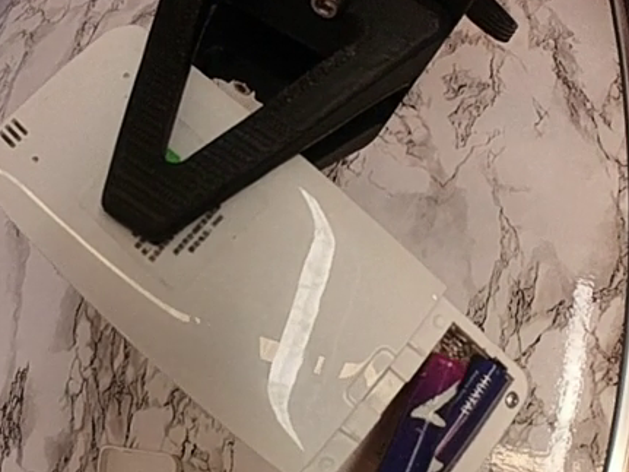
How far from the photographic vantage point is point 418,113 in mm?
331

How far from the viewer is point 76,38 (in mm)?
453

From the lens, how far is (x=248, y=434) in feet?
0.30

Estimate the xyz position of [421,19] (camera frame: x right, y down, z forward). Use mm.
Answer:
(23, -46, 97)

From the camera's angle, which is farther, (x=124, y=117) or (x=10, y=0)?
(x=10, y=0)

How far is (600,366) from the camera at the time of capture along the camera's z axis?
242 millimetres

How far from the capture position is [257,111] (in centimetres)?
9.7

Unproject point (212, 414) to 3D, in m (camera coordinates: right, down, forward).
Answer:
(-0.020, 0.035, 0.091)

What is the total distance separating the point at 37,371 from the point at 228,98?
11.64 inches

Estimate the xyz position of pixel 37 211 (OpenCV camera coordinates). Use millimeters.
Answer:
(-58, -6, 93)

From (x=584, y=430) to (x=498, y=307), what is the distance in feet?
0.29

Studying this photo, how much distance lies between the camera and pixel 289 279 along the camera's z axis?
3.94 inches

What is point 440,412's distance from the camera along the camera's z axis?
0.10 m

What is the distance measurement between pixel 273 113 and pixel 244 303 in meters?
0.04

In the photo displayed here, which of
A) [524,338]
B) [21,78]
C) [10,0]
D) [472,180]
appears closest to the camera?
[524,338]

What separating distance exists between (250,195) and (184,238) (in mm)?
17

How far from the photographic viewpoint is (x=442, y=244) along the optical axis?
11.40 inches

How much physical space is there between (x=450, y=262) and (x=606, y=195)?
4.63 inches

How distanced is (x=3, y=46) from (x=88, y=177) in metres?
0.56

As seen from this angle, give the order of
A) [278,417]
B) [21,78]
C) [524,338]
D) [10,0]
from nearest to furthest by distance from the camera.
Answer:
[278,417] → [524,338] → [21,78] → [10,0]

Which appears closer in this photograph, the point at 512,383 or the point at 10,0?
the point at 512,383

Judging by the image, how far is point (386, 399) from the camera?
0.325ft

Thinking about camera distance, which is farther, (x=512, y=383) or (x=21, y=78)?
(x=21, y=78)
